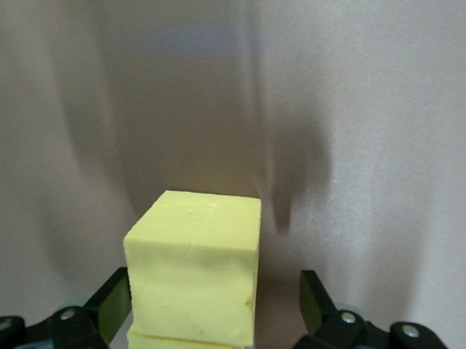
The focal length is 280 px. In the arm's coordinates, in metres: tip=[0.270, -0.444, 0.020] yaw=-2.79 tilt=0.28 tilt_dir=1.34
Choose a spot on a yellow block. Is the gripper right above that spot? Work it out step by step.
Yellow block: at (191, 250)
Going straight down, the gripper lands at: (217, 284)
Gap right in the picture ≈ -0.004 m
Gap up in the picture ≈ 0.042 m
Picture right, in the arm's axes = (cos(yaw), sin(yaw)) = (cos(-2.79), sin(-2.79)) = (-0.939, -0.344)
Picture up, in the arm's axes = (-sin(yaw), cos(yaw)) = (0.344, -0.939)
Move = gap right × picture right + gap up × picture up = -0.004 × (-0.939, -0.344) + 0.042 × (0.344, -0.939) = (0.018, -0.038) m
New position = tip + move = (0.270, -0.444) + (0.018, -0.038) = (0.288, -0.482) m
Distance to move = √(0.018² + (-0.038)²) = 0.042 m
Lined up (within 0.02 m)? 0.042 ≥ 0.02, so no
